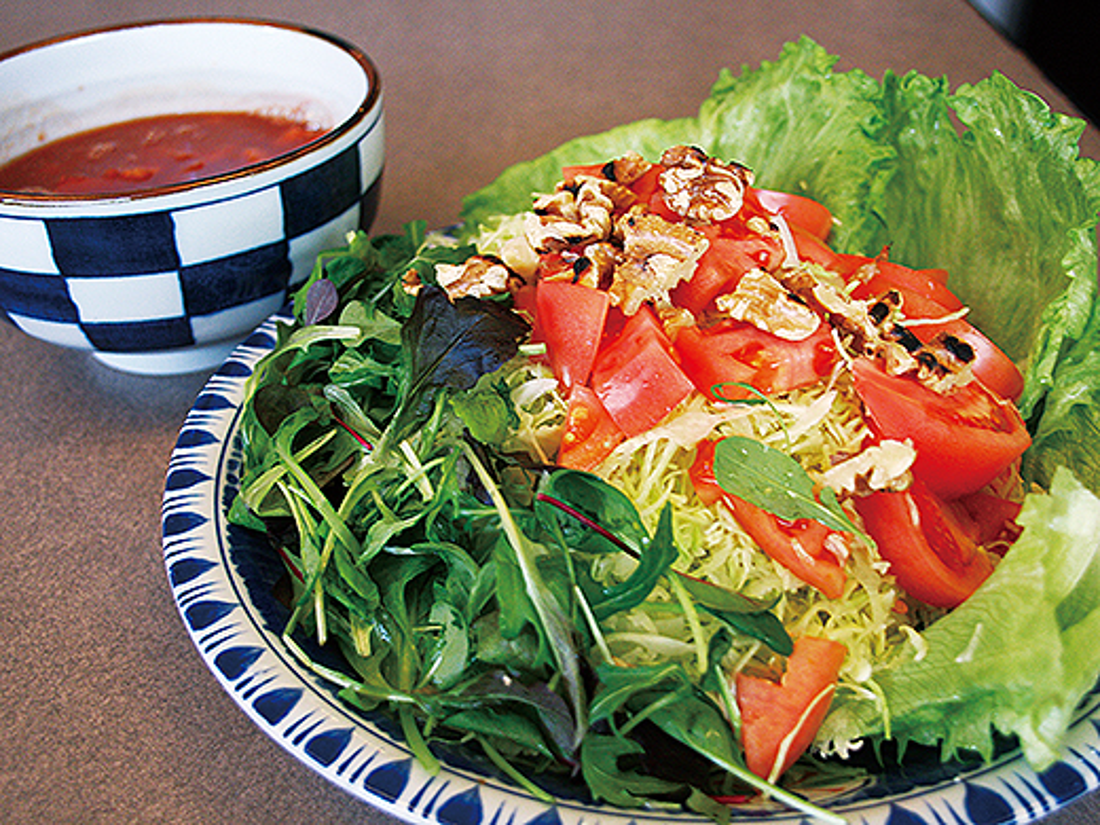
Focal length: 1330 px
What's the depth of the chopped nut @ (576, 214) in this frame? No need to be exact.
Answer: It's about 16in away.
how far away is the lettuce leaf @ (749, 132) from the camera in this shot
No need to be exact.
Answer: 20in.
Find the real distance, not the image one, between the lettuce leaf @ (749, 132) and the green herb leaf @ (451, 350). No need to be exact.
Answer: Roughly 8in in a straight line.
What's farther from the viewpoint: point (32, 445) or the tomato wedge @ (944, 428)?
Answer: Point (32, 445).
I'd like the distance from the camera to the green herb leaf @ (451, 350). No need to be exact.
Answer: It's 15in away.
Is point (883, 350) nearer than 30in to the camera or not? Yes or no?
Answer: Yes
